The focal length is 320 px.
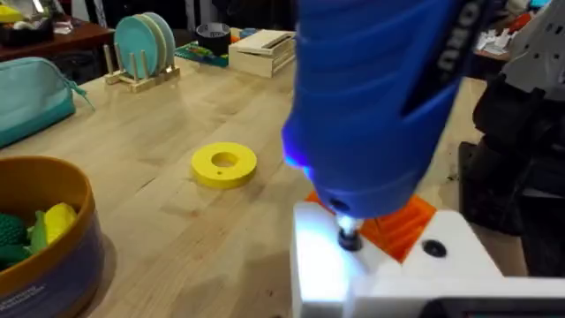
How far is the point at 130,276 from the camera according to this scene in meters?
0.308

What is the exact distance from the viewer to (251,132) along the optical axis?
53.6cm

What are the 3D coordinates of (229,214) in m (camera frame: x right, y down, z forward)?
(-0.060, 0.062, 0.384)

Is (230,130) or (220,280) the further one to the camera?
(230,130)

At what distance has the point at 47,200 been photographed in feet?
1.012

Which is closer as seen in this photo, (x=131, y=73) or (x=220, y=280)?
(x=220, y=280)

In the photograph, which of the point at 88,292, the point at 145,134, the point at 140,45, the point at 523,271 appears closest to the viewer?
the point at 88,292

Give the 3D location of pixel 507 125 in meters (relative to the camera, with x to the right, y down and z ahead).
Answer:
(0.255, -0.041, 0.361)

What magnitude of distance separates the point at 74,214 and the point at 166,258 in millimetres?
94

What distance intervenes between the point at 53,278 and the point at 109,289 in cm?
7.9

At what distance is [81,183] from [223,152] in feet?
0.666

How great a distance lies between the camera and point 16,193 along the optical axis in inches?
11.70

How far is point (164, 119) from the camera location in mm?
550

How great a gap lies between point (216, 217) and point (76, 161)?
0.745ft

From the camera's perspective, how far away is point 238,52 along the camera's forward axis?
2.432 feet

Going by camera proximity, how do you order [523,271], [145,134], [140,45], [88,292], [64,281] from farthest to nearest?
[140,45], [145,134], [523,271], [88,292], [64,281]

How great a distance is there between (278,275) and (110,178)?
0.256 m

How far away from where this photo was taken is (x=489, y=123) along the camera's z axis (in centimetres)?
37.6

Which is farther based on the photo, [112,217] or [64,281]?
[112,217]

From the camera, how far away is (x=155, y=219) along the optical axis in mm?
368

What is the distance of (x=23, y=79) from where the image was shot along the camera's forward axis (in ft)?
1.541

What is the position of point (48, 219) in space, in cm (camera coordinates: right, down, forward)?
(-19.6, 4.8, 27.2)

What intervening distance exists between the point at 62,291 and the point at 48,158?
12.0 cm
